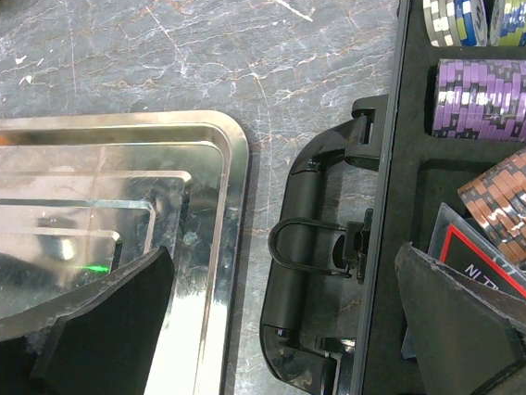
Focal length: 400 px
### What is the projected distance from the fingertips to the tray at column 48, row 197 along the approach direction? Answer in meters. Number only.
0.111

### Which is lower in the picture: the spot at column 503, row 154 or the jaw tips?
the jaw tips

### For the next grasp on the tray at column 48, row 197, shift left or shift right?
left

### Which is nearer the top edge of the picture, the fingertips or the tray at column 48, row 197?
the tray at column 48, row 197

